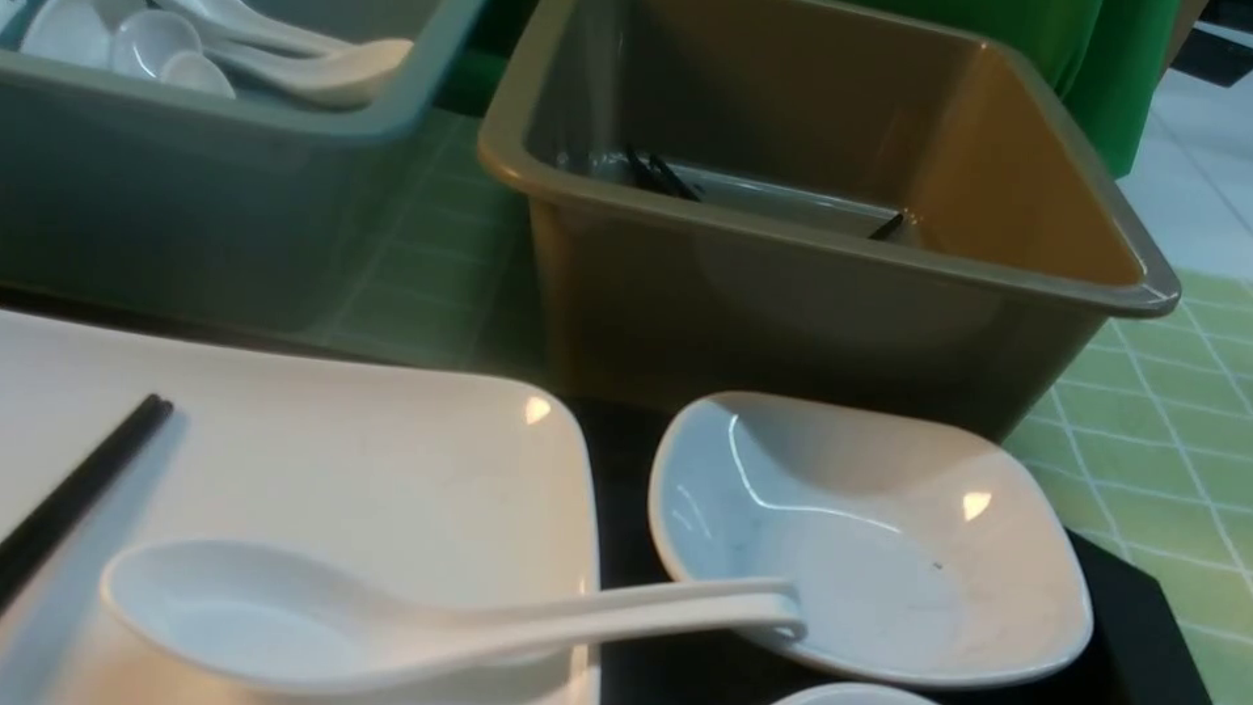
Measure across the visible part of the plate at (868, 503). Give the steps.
True span: about 12.4 cm
Edge pixels: (649, 506), (1084, 583)
Span in pixels = sqrt((1084 - 649)^2 + (583 - 506)^2) = 442 px
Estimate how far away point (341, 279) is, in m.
0.45
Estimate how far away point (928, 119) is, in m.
0.63
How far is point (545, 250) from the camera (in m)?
0.39
